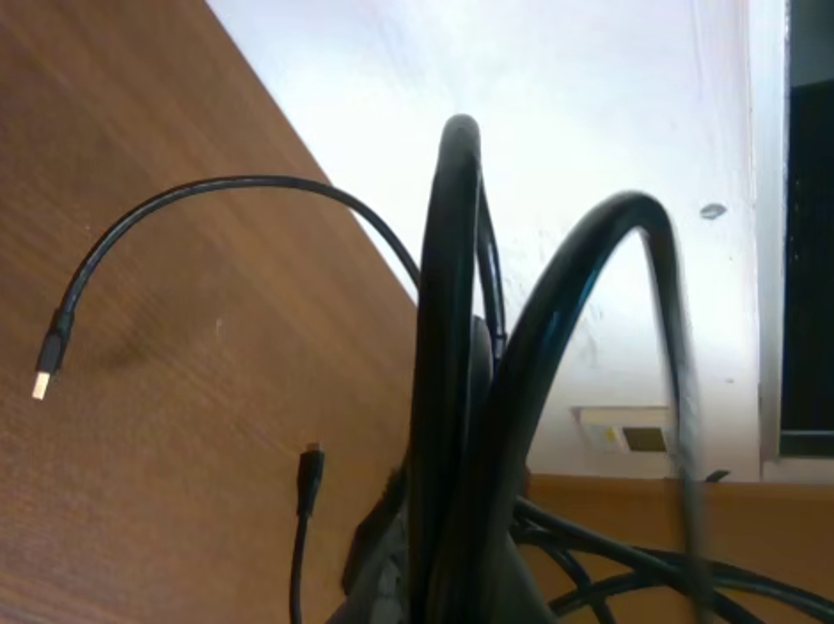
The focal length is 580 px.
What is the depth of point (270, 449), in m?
0.464
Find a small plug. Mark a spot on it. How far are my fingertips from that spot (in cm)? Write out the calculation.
Where the fingertips would meet: pixel (452, 523), depth ≈ 9.5 cm
Small plug: pixel (54, 346), depth ≈ 31.9 cm
Ahead = object depth - fingertip depth = 31.9 - 9.5 = 22.4 cm
Right of the fingertips ≈ -22.5 cm
Down from the fingertips ≈ -1.9 cm
Straight-line distance = sqrt(ahead^2 + right^2 + down^2) = sqrt(22.4^2 + (-22.5)^2 + (-1.9)^2) = 31.8 cm
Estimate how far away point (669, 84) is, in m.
0.409
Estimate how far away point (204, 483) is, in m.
0.404
